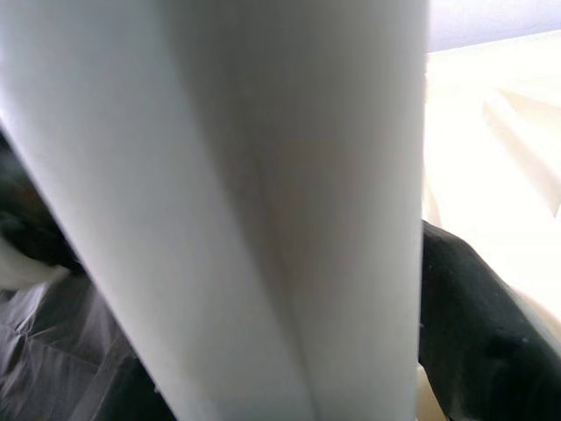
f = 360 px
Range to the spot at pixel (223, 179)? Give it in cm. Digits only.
4.8
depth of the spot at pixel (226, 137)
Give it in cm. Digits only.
4.6
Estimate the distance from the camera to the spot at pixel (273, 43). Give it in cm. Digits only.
4.3
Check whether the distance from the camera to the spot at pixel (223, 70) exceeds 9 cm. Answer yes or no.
no
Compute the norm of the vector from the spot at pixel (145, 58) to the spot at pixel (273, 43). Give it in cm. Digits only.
1.5
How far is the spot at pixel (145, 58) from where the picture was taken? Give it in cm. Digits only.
4.2
